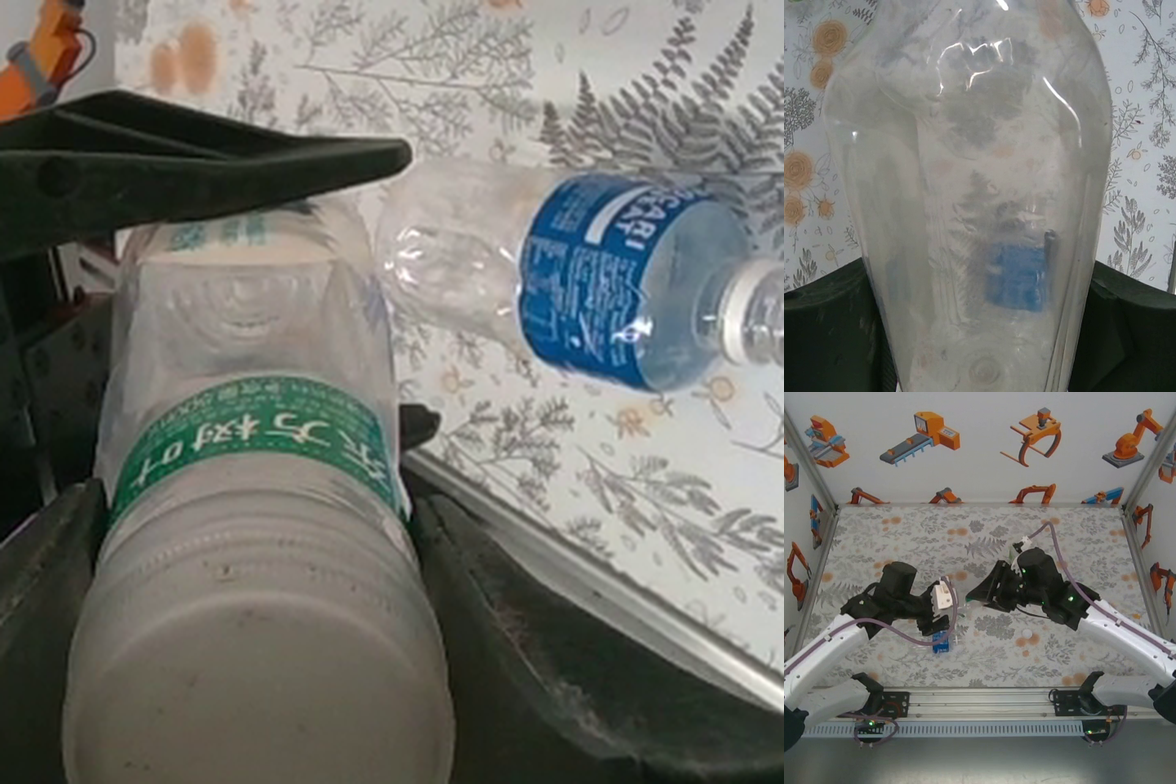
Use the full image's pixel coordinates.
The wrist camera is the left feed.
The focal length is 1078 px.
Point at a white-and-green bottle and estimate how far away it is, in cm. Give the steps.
Pixel: (249, 446)
Endpoints: (92, 586), (406, 537)
Size in pixels = √((406 − 92)² + (586 − 537)²) = 318 px
True size ≈ 3.6 cm
Depth = focal length × true size ÷ size in pixels = 1078 × 3.6 ÷ 318 = 12.2 cm
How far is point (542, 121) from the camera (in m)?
0.407
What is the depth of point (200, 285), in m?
0.175
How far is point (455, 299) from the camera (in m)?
0.384
